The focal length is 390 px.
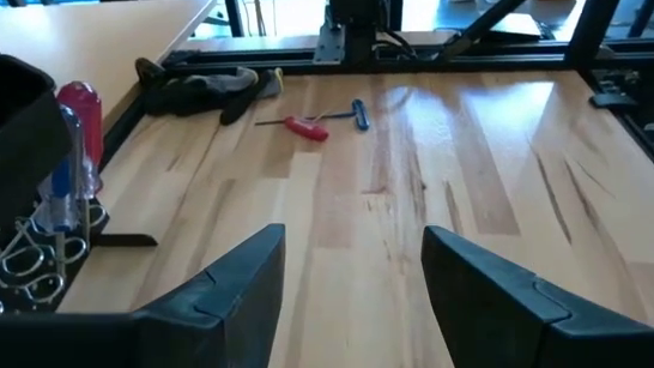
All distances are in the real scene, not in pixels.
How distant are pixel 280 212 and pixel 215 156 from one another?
0.509 feet

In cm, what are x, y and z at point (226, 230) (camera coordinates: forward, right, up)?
(44.9, -11.8, -5.5)

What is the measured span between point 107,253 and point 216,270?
0.429 metres

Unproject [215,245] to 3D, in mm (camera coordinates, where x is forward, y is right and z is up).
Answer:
(435, -128, -69)

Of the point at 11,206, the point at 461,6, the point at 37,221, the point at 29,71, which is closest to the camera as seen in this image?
the point at 11,206

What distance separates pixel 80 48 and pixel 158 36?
0.188 meters

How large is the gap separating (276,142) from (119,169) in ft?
0.754

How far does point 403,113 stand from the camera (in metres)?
0.604

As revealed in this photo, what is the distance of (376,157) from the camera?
0.530 metres

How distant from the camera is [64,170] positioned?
0.248 metres

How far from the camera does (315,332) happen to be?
355 millimetres

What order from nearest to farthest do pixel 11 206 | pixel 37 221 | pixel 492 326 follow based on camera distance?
pixel 492 326
pixel 11 206
pixel 37 221

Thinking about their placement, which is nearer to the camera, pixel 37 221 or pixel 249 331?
pixel 249 331

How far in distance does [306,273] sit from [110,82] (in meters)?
0.614

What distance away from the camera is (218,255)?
0.423 metres

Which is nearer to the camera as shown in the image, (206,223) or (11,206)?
(11,206)

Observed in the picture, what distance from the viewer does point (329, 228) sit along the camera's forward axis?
1.459ft

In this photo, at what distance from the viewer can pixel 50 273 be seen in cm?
33.0

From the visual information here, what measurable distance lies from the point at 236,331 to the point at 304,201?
0.413 metres

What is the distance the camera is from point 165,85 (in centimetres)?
66.9

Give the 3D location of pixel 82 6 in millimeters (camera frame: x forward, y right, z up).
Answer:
(1141, -761, 550)

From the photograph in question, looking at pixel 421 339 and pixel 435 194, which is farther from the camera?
pixel 435 194

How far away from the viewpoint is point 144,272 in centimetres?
41.0
